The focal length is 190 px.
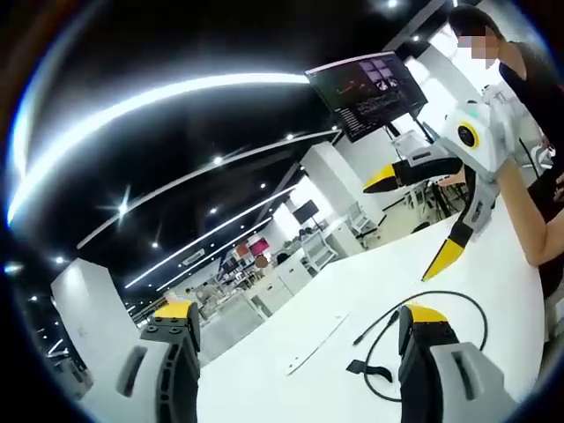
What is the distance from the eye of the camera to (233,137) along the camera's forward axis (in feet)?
9.274

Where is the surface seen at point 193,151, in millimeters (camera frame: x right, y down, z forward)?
(-1607, -1043, 2469)

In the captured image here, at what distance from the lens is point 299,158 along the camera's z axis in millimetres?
5027

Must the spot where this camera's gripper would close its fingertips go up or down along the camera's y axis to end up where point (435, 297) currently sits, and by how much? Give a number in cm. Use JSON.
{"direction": "down", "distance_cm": 14.5}

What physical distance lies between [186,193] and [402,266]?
3.711 meters

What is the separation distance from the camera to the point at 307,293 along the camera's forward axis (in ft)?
3.436

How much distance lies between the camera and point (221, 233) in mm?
5471

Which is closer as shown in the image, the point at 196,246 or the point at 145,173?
the point at 145,173

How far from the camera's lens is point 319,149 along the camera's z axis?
436.6 cm

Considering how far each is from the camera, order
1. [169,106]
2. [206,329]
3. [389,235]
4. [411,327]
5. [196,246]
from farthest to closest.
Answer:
[196,246] > [389,235] > [206,329] > [169,106] > [411,327]

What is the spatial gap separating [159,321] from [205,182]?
3.827 meters

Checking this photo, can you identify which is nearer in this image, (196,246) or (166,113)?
(166,113)

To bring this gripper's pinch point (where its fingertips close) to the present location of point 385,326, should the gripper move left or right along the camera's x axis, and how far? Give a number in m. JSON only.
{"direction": "right", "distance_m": 0.234}

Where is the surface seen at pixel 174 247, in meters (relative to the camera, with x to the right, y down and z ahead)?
(-3.373, 0.814, 4.314)

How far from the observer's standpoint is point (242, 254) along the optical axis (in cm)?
529.6

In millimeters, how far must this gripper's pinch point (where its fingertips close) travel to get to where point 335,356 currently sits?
433

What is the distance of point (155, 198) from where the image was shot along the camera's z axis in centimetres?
266.6

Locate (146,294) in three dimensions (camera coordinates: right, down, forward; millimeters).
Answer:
(-4666, 2406, 4045)

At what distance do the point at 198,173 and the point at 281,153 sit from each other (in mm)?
2107

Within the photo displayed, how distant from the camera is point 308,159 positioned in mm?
4615

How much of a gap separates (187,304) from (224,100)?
2.755 m

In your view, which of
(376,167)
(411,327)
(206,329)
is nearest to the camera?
(411,327)

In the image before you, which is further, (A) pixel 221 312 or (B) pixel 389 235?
(B) pixel 389 235

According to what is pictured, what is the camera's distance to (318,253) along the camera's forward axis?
2.965 m

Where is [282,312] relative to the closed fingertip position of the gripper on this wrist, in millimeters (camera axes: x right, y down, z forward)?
(-76, 501, 862)

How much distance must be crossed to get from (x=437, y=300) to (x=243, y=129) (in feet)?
10.737

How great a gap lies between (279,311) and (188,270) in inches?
216.57
